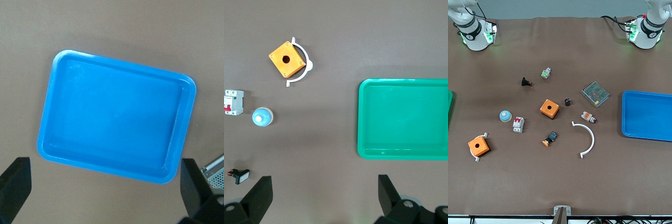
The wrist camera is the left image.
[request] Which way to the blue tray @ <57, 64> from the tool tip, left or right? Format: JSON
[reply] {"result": "left"}
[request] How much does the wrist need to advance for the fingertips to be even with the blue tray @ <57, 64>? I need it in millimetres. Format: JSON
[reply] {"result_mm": 419}
